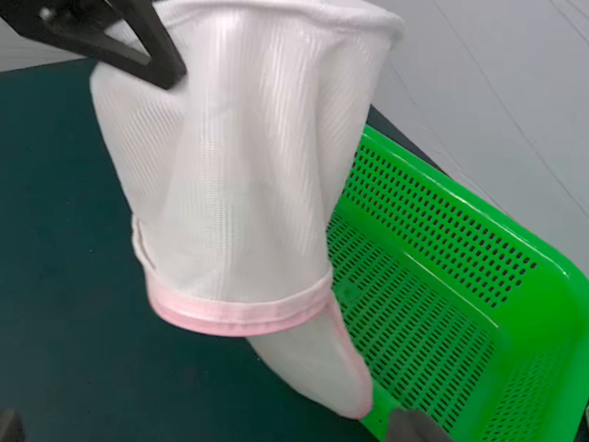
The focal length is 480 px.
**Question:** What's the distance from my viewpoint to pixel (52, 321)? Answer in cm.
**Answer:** 43.8cm

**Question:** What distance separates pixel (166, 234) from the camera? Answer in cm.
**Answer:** 25.2cm

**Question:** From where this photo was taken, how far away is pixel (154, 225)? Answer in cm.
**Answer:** 25.5cm

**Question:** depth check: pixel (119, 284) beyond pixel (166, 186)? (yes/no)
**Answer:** yes

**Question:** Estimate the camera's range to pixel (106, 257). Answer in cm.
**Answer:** 49.9cm

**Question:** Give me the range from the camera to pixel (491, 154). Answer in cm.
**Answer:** 72.3cm

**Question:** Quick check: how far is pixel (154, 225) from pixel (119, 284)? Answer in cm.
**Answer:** 26.0cm

